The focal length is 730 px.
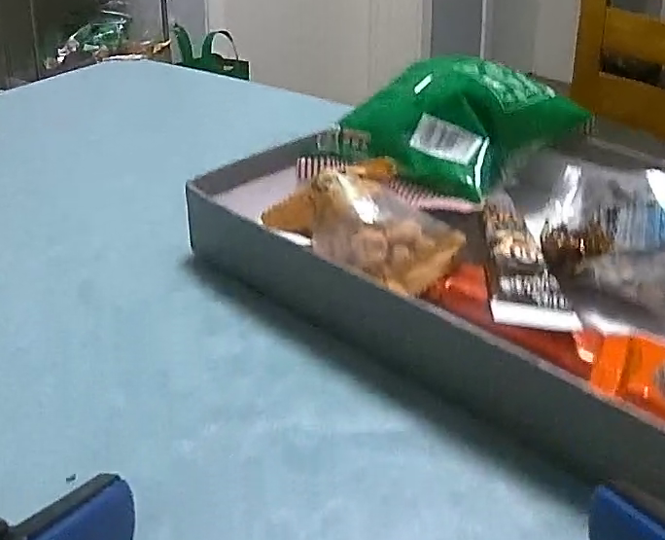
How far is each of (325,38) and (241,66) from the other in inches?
25.19

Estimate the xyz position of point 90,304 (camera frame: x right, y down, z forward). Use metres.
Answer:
(-0.112, 0.015, 0.322)

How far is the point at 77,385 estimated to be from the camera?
10.68 inches

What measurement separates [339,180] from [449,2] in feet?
7.723

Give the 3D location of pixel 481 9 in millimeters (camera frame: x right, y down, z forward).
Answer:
(564, -1004, 2598)

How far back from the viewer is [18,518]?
212mm

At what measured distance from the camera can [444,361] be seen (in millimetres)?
248

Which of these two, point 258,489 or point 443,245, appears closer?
point 258,489

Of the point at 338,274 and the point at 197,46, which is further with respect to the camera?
the point at 197,46

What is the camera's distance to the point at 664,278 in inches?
11.03

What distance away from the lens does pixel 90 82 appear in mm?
660

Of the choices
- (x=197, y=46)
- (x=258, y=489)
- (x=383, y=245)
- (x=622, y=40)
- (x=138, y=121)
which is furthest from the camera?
(x=197, y=46)

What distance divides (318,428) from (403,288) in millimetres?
82

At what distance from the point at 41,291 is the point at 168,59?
4.277ft

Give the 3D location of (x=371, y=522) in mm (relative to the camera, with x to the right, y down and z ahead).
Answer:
(12, 77, 211)

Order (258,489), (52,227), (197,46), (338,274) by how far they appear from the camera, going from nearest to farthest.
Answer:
(258,489) < (338,274) < (52,227) < (197,46)

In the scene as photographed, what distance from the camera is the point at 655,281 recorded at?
0.282 metres

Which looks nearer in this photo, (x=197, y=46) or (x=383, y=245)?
(x=383, y=245)

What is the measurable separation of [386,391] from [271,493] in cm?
6.3

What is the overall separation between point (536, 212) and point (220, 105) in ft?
0.981

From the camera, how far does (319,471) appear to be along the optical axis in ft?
0.756

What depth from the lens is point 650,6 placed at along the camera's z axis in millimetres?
3124

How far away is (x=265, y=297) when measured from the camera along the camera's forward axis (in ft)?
1.053
